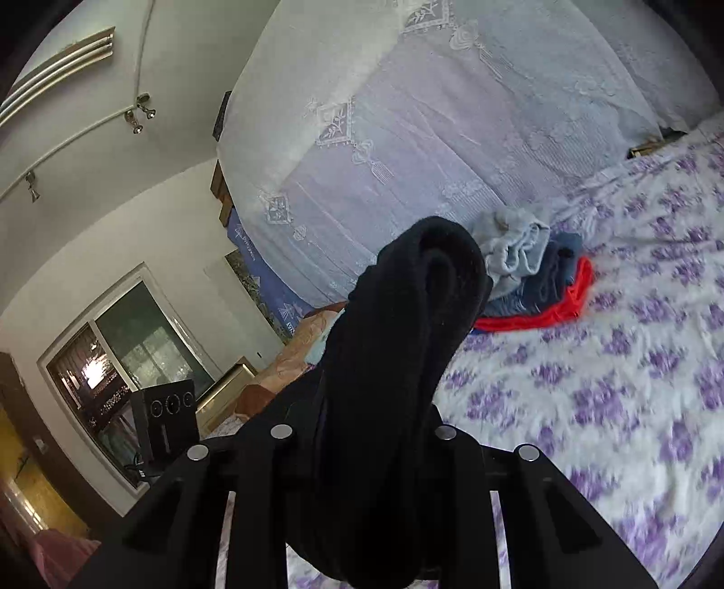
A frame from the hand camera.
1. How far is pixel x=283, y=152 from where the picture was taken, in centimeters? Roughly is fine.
roughly 88cm
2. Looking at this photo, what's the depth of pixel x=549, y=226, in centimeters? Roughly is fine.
roughly 34cm
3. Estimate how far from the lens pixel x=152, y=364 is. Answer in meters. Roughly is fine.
roughly 1.46m
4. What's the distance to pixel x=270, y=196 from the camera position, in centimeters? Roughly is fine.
roughly 106cm
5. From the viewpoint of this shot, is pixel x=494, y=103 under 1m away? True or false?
true
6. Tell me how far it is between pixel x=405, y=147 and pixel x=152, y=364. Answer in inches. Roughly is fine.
roughly 75in
